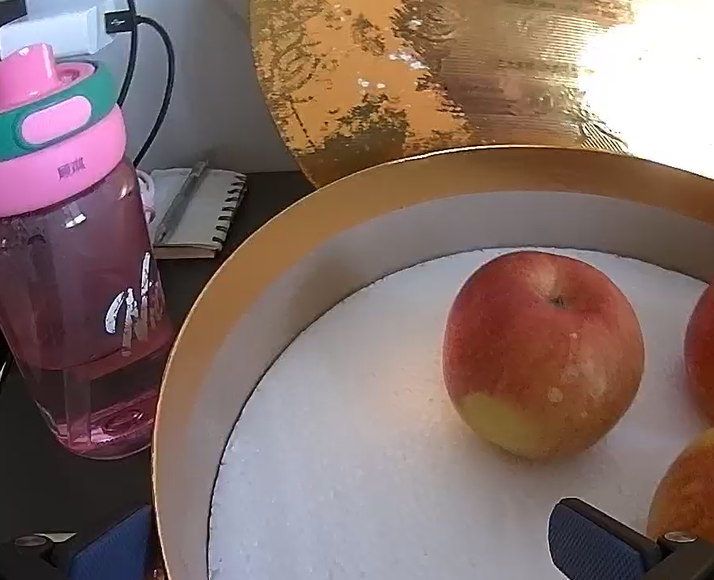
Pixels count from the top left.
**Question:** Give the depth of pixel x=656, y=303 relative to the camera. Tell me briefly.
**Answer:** The camera sees pixel x=656, y=303 at a depth of 31.1 centimeters.

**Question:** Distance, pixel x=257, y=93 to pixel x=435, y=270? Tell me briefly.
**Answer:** The distance from pixel x=257, y=93 to pixel x=435, y=270 is 21.2 centimeters.

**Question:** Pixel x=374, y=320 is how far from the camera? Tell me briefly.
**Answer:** The camera is separated from pixel x=374, y=320 by 29.6 centimeters.

